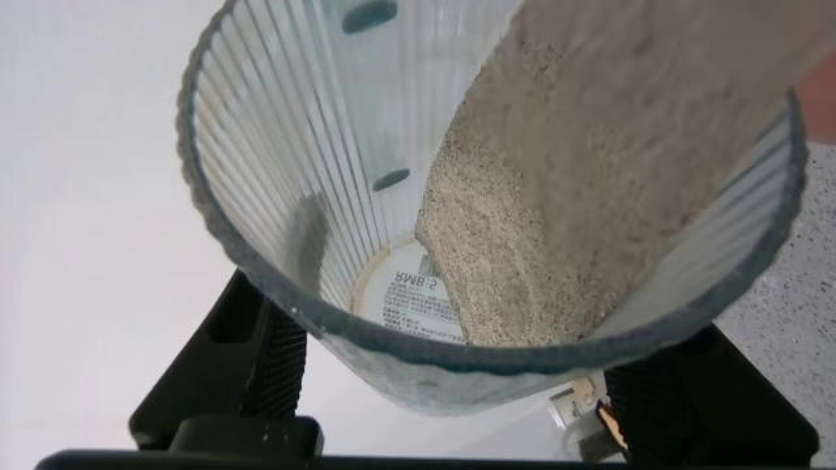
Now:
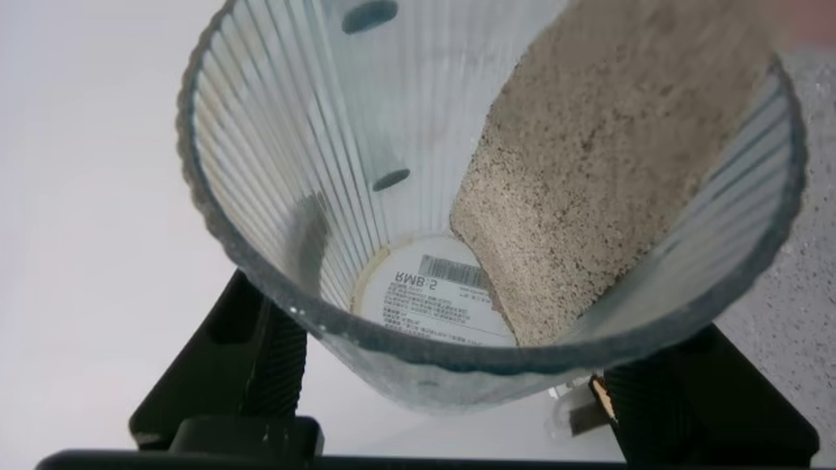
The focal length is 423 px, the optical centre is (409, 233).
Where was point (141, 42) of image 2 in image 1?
[127, 115]
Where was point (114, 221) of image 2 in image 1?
[102, 289]
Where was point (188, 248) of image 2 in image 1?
[179, 311]
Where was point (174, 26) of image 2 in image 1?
[159, 99]
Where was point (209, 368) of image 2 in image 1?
on the gripper
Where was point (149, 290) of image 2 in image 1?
[140, 356]
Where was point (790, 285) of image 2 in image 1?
[778, 316]
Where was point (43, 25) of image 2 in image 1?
[30, 106]
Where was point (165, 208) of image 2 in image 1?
[154, 273]
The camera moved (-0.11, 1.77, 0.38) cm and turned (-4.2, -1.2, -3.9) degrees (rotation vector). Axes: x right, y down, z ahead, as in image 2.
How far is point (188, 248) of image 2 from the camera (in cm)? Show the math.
In image 1: (179, 311)
Lens distortion: small
Without the rotation = (179, 311) rotated by (4.2, 1.2, 3.9) degrees = (189, 264)
Disparity in y = 264 - 248 = 16 px
Pixels from centre = 264 - 233 = 31 px
Depth = (focal length * move down - pixels from centre * move ahead) / disparity = (423 * 1.77 - 31 * 0.38) / 16 = (748.71 - 11.78) / 16 = 736.93 / 16 = 46.1 cm
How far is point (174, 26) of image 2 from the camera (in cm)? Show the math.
In image 1: (159, 99)
Lens distortion: small
Without the rotation = (159, 99) rotated by (4.2, 1.2, 3.9) degrees = (175, 49)
Disparity in y = 49 - 26 = 23 px
Pixels from centre = 49 - 233 = -184 px
Depth = (focal length * move down - pixels from centre * move ahead) / disparity = (423 * 1.77 - (-184) * 0.38) / 23 = (748.71 - (-69.92)) / 23 = 818.63 / 23 = 35.6 cm
